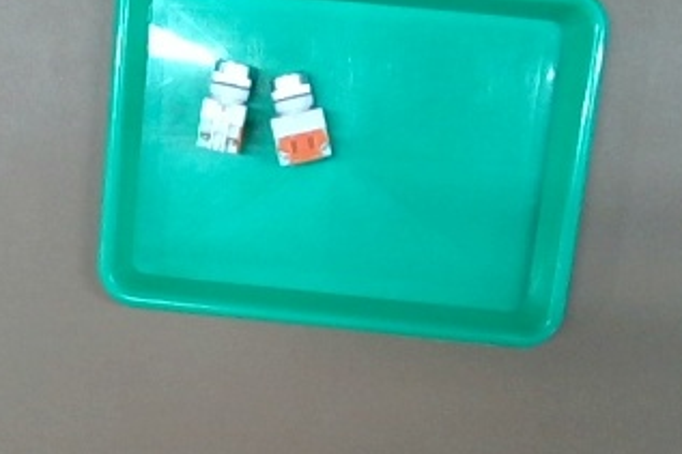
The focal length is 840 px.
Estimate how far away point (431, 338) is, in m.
0.625
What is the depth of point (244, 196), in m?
0.617
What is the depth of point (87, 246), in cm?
62.7
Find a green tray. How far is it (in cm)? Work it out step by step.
Location: (455, 84)
Opposite edges: (110, 127), (585, 169)
Span in the image = √((585 − 110)² + (169 − 127)²) = 477 px
Physical span ≈ 33.4 cm
Distance = focal length × physical span ÷ span in the image = 840 × 33.4 ÷ 477 = 58.8 cm
